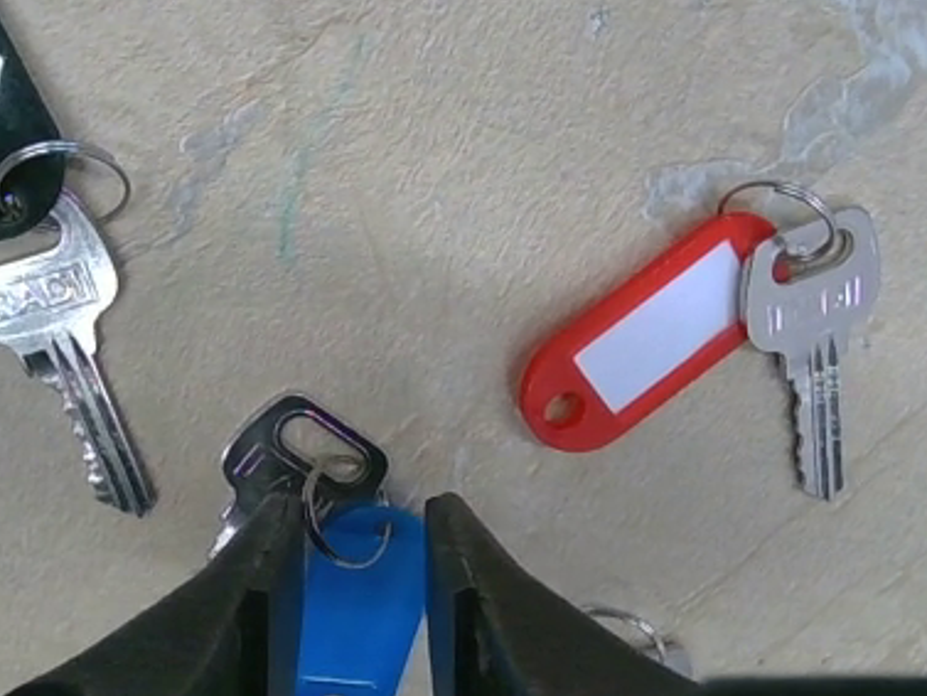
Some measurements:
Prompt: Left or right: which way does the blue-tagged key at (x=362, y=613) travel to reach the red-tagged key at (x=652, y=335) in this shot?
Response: right

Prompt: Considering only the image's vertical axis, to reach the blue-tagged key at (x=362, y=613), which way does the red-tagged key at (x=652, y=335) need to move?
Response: down

